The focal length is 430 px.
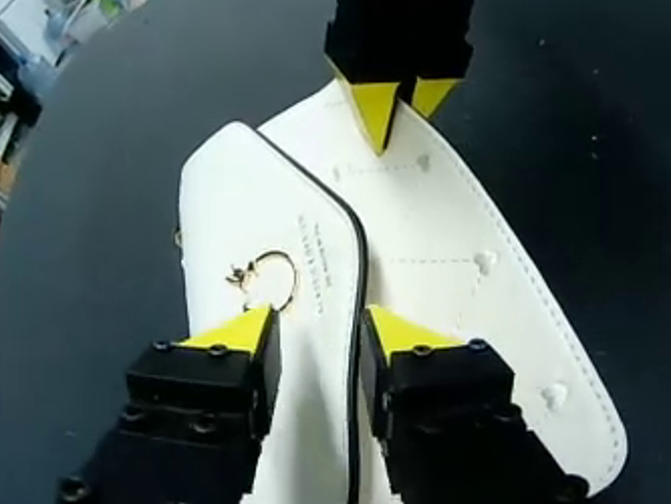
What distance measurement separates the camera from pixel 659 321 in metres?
0.140

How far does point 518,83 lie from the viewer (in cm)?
21.7

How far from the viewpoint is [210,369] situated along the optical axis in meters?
0.085

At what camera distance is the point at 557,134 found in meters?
0.195

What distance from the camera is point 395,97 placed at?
6.52 inches

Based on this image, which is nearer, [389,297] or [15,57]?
[389,297]

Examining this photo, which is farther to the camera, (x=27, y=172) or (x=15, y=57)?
(x=15, y=57)

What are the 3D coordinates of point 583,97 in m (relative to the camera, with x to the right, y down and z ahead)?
(0.139, -0.077, 0.196)

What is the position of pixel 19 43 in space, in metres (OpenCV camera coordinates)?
(-2.774, -1.643, 2.615)

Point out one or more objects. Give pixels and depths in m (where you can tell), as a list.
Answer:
- gold ring clasp [266, 275]
- white bag [484, 285]: 0.133 m

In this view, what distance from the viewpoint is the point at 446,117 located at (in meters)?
0.227

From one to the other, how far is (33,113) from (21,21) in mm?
976

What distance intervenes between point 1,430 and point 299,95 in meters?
0.380

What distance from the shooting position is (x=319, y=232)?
0.528 ft

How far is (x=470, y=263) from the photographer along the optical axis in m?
0.138

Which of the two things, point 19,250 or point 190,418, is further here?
point 19,250

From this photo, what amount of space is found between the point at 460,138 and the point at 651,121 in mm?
110

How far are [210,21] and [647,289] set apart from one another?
1.544 ft
